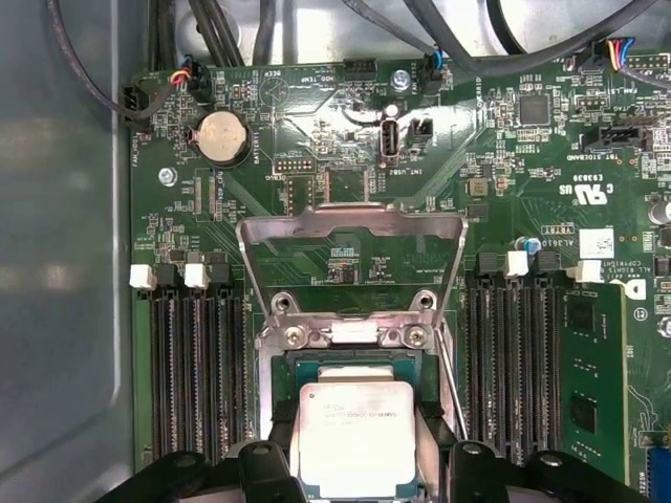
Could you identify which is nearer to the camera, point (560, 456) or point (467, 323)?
point (560, 456)

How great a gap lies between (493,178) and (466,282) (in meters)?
0.042

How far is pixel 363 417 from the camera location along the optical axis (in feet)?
0.499

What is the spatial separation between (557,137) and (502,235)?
4.4 centimetres

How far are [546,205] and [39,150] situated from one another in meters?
0.176

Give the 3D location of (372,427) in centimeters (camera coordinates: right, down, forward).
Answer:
(1.5, 6.3, 15.2)

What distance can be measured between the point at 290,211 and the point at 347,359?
0.061m

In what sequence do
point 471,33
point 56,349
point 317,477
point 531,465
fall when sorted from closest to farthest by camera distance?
1. point 531,465
2. point 56,349
3. point 317,477
4. point 471,33

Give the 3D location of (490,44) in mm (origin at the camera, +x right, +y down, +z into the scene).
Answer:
(66, -89, 174)

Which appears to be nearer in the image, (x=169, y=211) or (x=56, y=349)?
(x=56, y=349)

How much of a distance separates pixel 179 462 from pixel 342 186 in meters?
0.109

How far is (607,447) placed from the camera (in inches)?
5.22

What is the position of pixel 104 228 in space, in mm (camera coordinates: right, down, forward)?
(-87, -10, 157)

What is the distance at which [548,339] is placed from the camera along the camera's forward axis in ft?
0.510

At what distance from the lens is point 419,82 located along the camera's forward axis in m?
0.164

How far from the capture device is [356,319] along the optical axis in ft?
0.521

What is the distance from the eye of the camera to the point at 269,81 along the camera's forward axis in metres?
0.167

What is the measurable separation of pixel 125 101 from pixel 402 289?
0.430 feet

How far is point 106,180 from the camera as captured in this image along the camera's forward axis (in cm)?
15.8

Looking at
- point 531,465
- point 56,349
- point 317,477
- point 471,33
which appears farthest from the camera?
point 471,33

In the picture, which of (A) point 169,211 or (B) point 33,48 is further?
(A) point 169,211

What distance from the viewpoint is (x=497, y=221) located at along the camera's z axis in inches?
6.36

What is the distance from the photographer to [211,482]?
10.0cm
